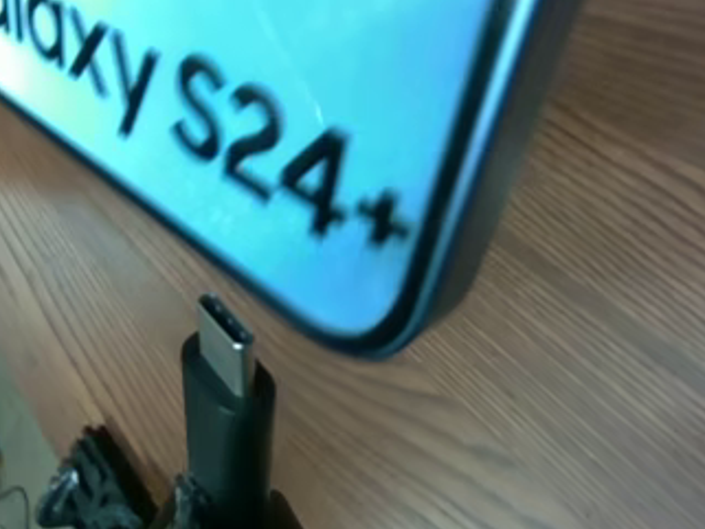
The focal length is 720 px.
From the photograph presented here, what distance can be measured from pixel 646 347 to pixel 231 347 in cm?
31.6

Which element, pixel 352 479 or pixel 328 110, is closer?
pixel 328 110

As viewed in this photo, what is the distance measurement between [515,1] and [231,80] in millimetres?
23

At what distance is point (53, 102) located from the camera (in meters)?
0.071

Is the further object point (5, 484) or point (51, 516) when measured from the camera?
point (5, 484)

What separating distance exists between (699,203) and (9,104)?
0.340m

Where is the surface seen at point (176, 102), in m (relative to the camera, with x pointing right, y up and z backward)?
(-0.015, 0.014, -0.059)

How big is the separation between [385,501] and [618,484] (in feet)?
0.403

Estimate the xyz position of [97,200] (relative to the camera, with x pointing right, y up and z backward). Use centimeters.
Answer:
(-21.6, 5.4, -58.0)

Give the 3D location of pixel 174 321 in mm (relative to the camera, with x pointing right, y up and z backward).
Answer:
(-131, -42, -512)

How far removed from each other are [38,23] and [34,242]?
1.994 feet

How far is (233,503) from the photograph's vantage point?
0.080m

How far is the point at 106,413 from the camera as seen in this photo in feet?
1.751

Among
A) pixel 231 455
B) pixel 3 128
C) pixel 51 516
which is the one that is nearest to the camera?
pixel 231 455

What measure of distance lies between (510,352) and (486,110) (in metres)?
0.356

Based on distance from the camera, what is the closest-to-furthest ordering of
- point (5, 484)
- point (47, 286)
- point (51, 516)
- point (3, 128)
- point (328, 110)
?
point (328, 110), point (51, 516), point (47, 286), point (3, 128), point (5, 484)

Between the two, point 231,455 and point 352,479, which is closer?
point 231,455

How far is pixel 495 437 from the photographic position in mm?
385

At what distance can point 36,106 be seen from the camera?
0.242ft

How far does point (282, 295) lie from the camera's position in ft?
0.189

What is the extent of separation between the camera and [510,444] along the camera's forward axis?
0.380 metres

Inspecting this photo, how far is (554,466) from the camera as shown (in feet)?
1.207

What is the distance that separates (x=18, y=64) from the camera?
2.90 inches
